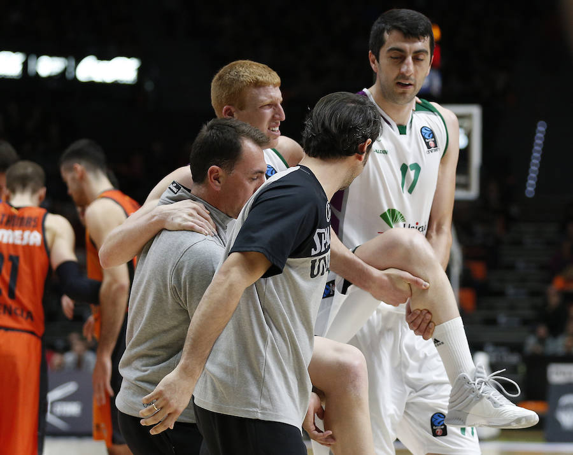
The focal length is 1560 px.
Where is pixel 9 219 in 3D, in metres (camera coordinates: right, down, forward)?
(-1.79, -0.05, 10.09)

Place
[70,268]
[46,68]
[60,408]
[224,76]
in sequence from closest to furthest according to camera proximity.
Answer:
1. [224,76]
2. [70,268]
3. [60,408]
4. [46,68]

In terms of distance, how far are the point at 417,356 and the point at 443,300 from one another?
3.33 ft

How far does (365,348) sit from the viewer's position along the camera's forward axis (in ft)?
25.9

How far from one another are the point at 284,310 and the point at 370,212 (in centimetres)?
276

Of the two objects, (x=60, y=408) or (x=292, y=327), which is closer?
(x=292, y=327)

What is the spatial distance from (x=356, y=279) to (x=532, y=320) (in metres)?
22.7

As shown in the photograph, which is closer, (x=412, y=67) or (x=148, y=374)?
(x=148, y=374)

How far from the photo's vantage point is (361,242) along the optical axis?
7969mm

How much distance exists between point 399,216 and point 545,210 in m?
30.0

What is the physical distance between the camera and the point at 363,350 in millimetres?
7883

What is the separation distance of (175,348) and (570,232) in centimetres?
2588

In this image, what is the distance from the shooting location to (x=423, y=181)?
7984mm

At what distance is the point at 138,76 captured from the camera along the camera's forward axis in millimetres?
36625

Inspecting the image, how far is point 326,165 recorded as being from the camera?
18.8 ft

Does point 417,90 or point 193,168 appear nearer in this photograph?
point 193,168

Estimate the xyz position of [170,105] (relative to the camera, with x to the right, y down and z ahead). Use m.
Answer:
(-2.79, -2.93, 37.72)

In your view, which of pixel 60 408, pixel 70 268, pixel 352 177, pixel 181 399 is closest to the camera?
pixel 181 399

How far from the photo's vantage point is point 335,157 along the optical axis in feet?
18.8

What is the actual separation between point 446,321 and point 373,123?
1454 mm

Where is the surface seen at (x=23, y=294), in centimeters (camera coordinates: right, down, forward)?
(-166, 42, 988)

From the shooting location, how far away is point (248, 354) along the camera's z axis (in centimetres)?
517

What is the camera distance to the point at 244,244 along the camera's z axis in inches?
192
